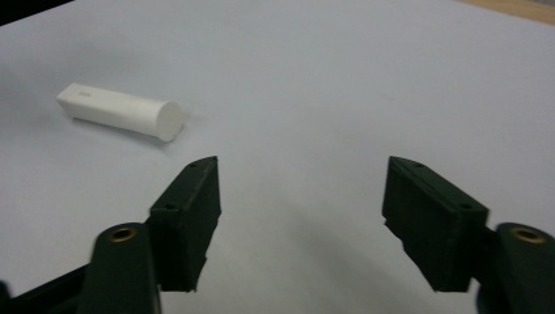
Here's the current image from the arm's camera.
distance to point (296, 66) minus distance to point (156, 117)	0.063 meters.
